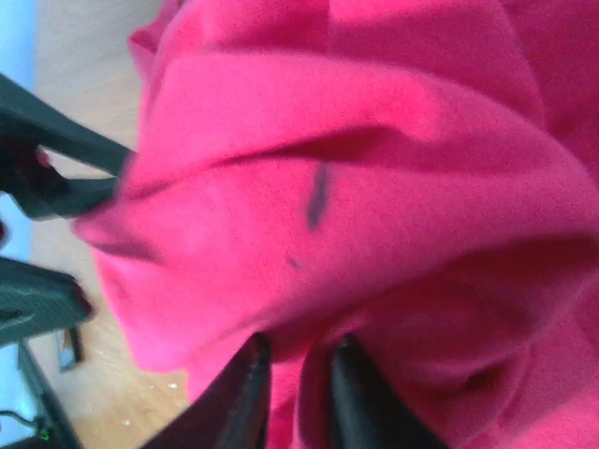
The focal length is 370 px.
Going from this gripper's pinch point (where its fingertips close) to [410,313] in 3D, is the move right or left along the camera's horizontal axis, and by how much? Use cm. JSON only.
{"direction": "right", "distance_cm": 2.7}

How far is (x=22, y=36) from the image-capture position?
0.609 meters

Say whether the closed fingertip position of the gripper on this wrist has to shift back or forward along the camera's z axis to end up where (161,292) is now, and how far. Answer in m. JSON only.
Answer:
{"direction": "forward", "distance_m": 0.033}

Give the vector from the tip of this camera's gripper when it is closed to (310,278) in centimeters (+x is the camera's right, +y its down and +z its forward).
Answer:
(0.1, -1.8, -0.2)

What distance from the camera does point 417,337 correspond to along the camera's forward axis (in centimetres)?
9.1

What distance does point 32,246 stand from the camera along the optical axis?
0.591 meters

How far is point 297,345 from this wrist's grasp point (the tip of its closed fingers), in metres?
0.003

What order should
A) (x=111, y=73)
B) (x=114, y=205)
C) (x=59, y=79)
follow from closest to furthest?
(x=114, y=205)
(x=111, y=73)
(x=59, y=79)

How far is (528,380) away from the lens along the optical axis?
10.2 centimetres

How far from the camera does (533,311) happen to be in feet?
0.292

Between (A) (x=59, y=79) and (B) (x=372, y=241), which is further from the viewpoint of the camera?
(A) (x=59, y=79)

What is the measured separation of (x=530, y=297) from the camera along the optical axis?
89mm

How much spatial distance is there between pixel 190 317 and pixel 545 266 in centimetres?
10.3

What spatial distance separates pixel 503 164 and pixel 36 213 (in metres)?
0.185

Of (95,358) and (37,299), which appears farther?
(95,358)

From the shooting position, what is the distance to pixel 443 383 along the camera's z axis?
0.093 meters

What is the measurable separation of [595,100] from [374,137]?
65 millimetres

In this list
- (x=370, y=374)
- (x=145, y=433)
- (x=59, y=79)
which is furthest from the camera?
(x=59, y=79)

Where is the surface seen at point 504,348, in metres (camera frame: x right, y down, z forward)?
(0.051, 0.031, 0.091)

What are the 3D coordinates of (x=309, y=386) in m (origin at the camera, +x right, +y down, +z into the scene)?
(0.002, 0.040, 0.089)

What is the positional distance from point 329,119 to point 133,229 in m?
0.085

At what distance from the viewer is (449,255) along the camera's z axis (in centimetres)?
8.8

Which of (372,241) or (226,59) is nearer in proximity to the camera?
(372,241)

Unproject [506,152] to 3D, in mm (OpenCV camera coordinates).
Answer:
(49, -17, 86)

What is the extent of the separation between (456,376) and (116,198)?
0.447 feet

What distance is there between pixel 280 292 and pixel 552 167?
0.072 meters

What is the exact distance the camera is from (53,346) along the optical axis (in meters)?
0.502
